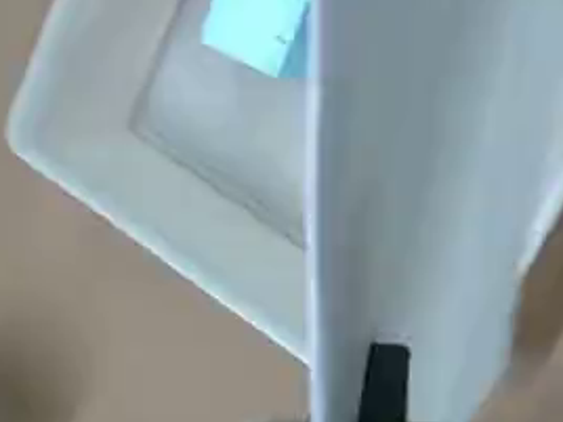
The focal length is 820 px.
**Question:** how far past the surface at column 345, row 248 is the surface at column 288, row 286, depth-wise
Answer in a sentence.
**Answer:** Taking the surface at column 345, row 248 as the reference, the surface at column 288, row 286 is farther away by 15.3 inches.

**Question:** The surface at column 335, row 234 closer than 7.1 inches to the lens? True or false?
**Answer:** true

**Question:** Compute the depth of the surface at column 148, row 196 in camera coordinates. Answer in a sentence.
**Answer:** Measured from the camera, the surface at column 148, row 196 is 21.5 inches away.

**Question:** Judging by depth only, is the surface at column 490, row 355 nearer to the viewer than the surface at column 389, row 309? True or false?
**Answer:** false

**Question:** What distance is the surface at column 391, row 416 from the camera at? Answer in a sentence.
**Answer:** The range from the camera to the surface at column 391, row 416 is 4.9 inches.

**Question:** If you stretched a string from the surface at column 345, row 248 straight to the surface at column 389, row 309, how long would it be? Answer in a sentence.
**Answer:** Going straight from the surface at column 345, row 248 to the surface at column 389, row 309 covers 1.4 inches.

